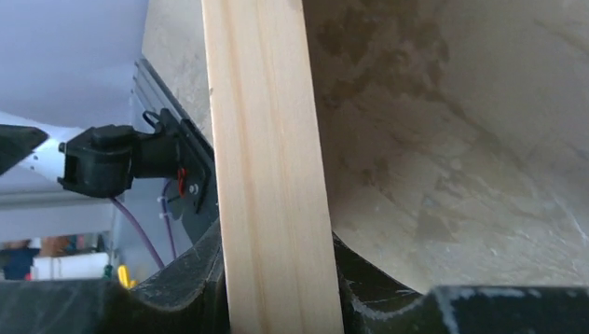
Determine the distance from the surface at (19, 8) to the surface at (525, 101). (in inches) 28.9 in.
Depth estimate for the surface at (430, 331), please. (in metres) 0.036 m.
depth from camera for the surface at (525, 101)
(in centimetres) 20.2 cm.
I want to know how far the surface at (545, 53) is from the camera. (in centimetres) 19.3 cm.
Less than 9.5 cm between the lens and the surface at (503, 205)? No.
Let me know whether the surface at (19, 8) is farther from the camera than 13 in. Yes.
